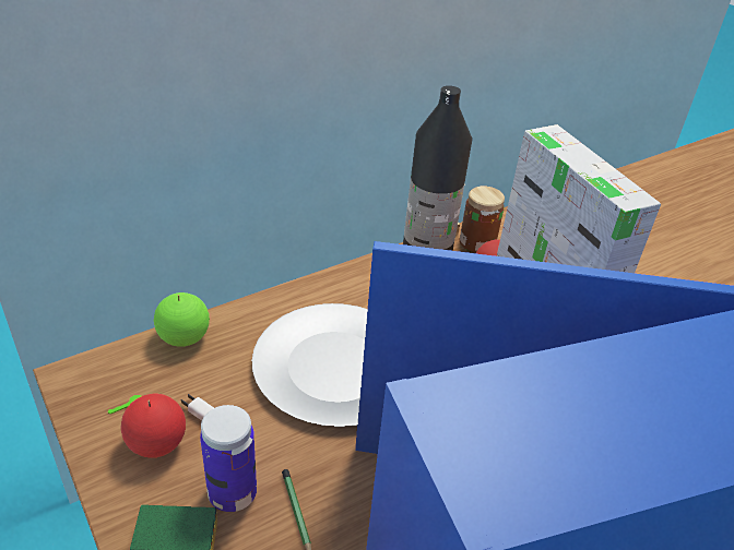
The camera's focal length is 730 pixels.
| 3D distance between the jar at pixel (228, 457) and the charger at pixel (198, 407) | 19.0 centimetres. |
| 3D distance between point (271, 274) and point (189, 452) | 79.7 centimetres. |
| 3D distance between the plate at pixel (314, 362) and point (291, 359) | 3.4 centimetres. |
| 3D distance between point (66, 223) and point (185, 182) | 23.8 centimetres. |
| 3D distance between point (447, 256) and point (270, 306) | 49.0 centimetres. |
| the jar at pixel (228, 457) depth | 80.1 centimetres. |
